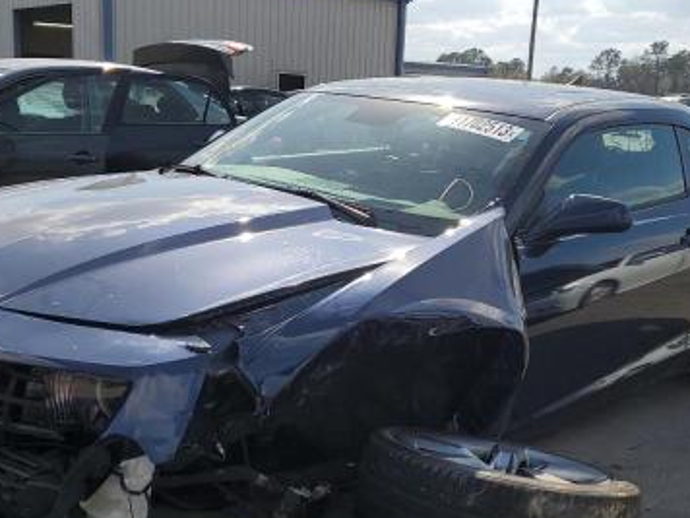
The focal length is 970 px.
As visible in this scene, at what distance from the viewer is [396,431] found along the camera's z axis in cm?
305

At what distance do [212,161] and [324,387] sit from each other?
1636 millimetres

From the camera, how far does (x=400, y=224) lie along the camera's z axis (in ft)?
11.1

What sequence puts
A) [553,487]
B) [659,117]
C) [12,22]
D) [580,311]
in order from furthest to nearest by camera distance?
[12,22], [659,117], [580,311], [553,487]

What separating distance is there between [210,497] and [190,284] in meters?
0.98

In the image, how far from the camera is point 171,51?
385 inches

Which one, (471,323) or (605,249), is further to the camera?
(605,249)

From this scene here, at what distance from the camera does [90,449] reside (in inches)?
97.7

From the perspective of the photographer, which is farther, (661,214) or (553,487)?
(661,214)

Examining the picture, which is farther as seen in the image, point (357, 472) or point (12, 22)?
point (12, 22)

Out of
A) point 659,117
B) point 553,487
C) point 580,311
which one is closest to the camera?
point 553,487

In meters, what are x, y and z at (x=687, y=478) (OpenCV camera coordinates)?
(1.45, 0.93, 4.09)

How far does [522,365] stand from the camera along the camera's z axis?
3.20 m

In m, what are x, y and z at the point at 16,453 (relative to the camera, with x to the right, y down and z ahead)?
(-0.90, 0.53, 2.59)

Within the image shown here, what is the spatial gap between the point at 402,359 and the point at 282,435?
0.45m

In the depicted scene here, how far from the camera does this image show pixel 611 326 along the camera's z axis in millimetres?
4034

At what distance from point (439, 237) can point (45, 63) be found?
506 cm

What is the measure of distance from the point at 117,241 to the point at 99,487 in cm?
74

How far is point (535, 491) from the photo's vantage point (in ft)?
9.04

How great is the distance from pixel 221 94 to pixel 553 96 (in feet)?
14.8

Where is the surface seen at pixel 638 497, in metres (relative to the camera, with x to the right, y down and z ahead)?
(0.89, 0.72, 2.91)

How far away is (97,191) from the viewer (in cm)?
361

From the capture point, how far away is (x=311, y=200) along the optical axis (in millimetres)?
3460
